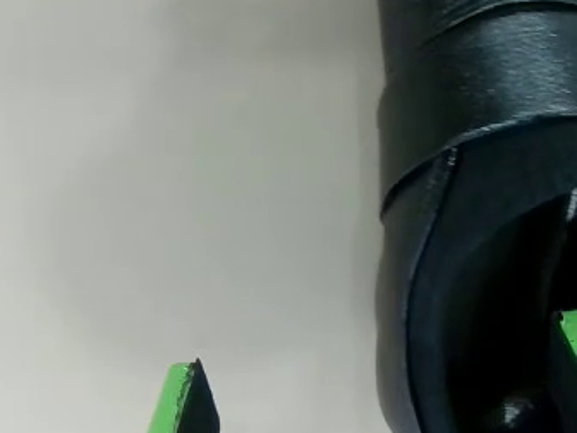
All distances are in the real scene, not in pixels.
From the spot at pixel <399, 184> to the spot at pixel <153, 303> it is 0.129 metres.
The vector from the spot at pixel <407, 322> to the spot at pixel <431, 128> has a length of 0.043 metres.
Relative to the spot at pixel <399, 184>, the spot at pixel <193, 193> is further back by 0.078 metres.
